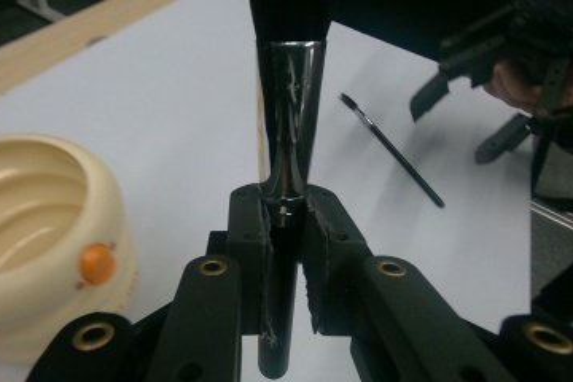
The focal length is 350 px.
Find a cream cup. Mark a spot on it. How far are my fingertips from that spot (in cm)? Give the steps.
Where the fingertips would meet: at (279, 214), depth: about 11.4 cm
Cream cup: at (46, 194), depth: about 22.3 cm
Forward = object depth - fingertip depth = 22.3 - 11.4 = 10.9 cm
Right of the fingertips: about -14.1 cm
Down from the fingertips: about -0.5 cm
Total distance = sqrt(forward^2 + right^2 + down^2) = sqrt(10.9^2 + (-14.1)^2 + (-0.5)^2) = 17.8 cm
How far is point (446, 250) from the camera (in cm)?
30.2
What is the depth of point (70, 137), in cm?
31.6
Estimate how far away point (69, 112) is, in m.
0.334
